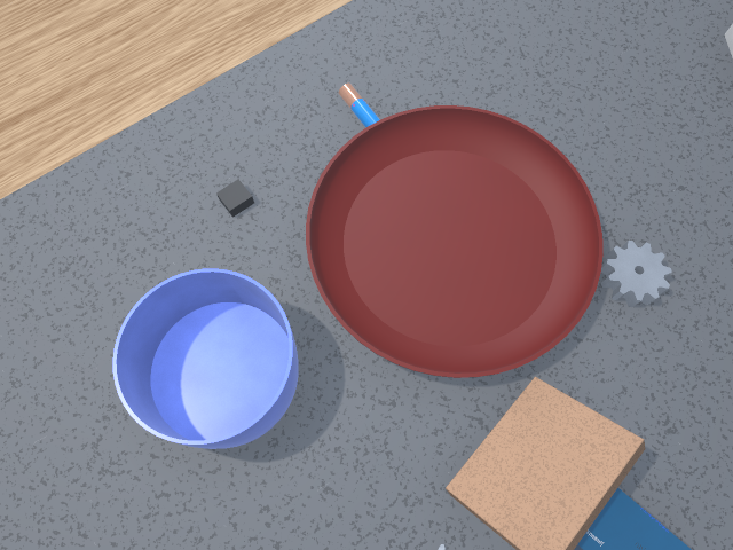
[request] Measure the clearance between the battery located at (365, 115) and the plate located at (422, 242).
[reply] approx. 1.2 centimetres
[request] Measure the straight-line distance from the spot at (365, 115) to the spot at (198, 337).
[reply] approx. 24.1 centimetres
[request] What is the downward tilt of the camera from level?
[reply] approx. 70 degrees
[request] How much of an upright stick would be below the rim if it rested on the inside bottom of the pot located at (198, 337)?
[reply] approx. 6.3 centimetres
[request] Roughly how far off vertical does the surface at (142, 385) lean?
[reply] approx. 4 degrees
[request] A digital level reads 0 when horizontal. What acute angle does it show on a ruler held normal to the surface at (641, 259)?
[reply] approx. 89 degrees
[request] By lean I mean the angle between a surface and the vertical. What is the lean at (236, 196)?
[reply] approx. 89 degrees
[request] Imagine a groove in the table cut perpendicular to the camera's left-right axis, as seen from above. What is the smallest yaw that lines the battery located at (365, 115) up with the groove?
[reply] approx. 35 degrees
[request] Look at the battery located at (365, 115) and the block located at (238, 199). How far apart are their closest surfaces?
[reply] approx. 12.1 centimetres
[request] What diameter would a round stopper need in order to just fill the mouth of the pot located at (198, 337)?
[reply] approx. 11.6 centimetres
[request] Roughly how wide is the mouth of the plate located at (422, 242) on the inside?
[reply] approx. 23.2 centimetres
